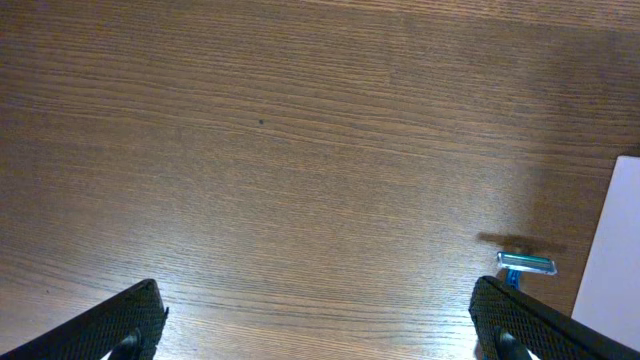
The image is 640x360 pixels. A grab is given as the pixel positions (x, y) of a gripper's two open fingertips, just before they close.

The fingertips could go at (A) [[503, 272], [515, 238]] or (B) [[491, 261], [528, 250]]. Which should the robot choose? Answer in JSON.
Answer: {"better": "A", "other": "finger_hits_object"}

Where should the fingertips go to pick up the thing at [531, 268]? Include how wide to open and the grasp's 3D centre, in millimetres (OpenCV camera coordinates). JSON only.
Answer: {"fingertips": [[514, 276], [525, 238]], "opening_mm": 33, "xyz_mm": [161, 62, 261]}

